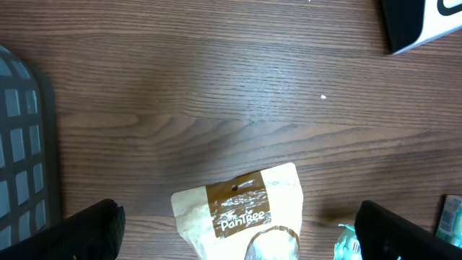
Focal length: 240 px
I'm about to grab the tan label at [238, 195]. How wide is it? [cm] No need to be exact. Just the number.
7
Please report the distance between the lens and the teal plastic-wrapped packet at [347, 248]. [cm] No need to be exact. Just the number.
28
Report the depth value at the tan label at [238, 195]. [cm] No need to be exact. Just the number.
27
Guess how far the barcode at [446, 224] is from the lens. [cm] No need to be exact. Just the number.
30
